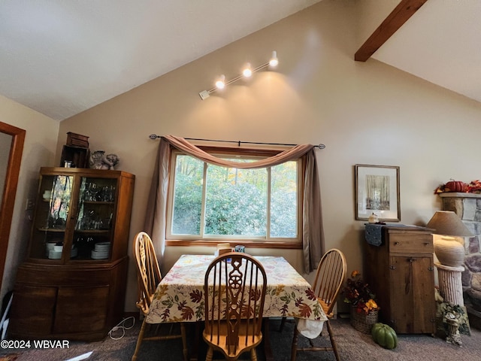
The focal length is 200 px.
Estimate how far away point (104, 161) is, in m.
2.271
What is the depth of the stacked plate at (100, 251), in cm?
206.2
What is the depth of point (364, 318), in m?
2.135
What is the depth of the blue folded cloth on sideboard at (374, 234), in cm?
226.8
